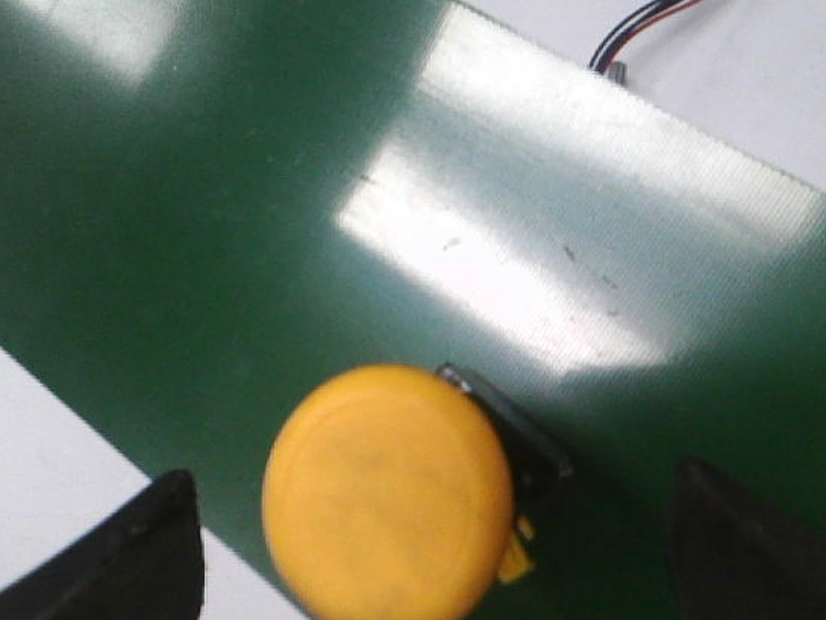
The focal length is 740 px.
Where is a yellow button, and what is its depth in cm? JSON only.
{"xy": [390, 487], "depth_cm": 11.5}
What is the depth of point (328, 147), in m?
0.200
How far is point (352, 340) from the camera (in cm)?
19.2
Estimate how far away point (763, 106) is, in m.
0.236
